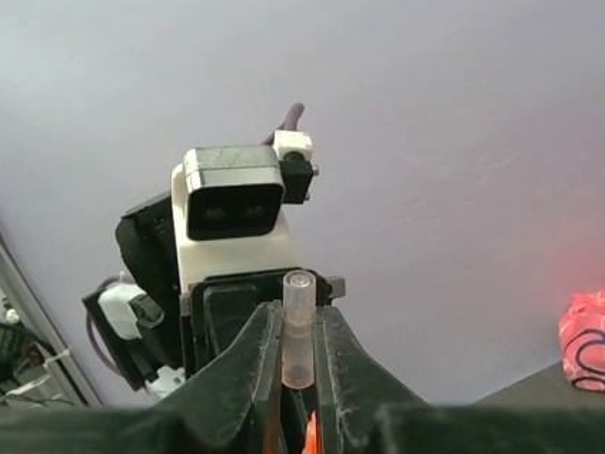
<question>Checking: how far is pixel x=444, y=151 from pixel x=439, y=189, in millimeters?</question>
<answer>Around 56 millimeters, point to point.</answer>
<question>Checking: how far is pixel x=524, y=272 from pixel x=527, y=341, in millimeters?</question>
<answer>Around 113 millimeters, point to point.</answer>
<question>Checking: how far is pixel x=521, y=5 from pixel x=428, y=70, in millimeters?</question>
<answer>Around 158 millimeters, point to point.</answer>
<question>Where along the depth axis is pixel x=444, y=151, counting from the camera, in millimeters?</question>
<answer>The depth is 819 millimeters.</answer>
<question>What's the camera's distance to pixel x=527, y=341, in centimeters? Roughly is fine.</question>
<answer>88 centimeters or so.</answer>
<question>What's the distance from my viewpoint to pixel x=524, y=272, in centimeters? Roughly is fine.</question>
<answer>That's 86 centimeters.</answer>
